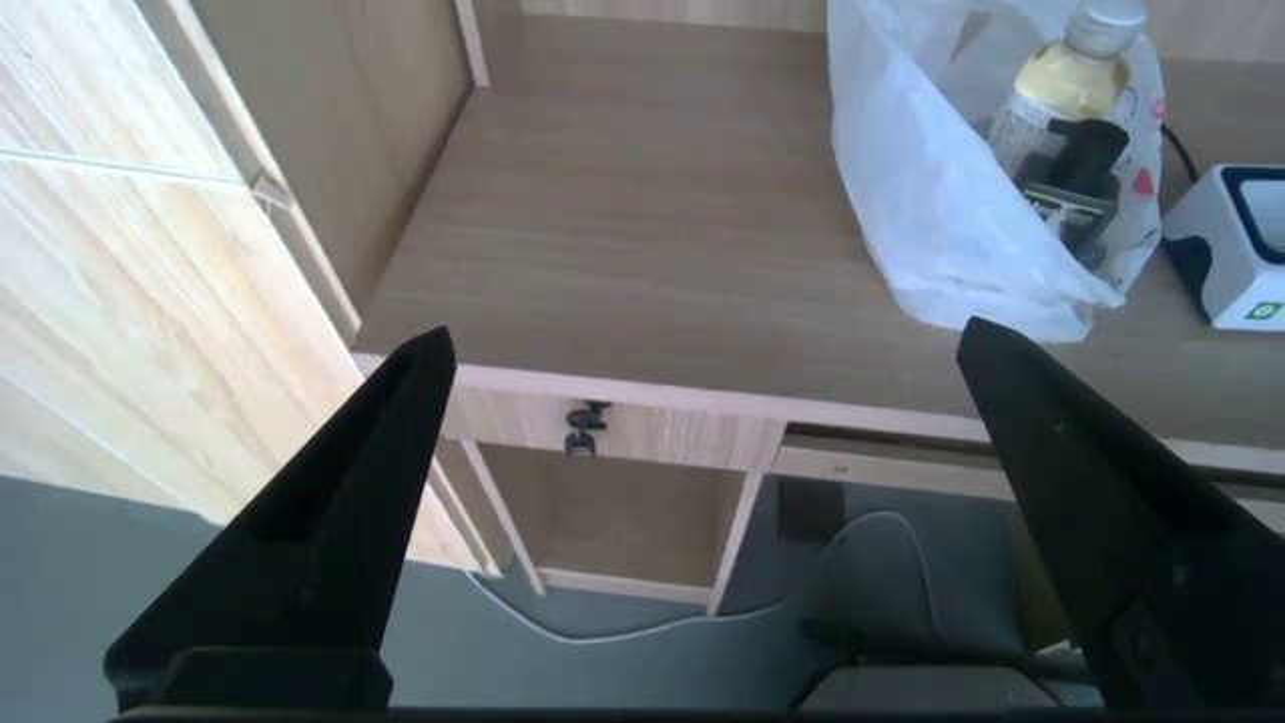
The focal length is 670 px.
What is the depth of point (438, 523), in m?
0.867
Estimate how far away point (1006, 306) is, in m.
0.443
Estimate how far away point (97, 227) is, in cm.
46.5
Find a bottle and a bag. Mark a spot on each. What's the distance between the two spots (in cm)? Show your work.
Bottle: pixel (1073, 79), depth ≈ 42.2 cm
Bag: pixel (930, 107), depth ≈ 39.1 cm
Gap in the image plane ≈ 11.1 cm
Depth gap = 42.2 − 39.1 = 3.1 cm
Straight-line distance = √(gap in the image plane² + depth gap²) = √(11.1² + 3.1²) = 11.5 cm
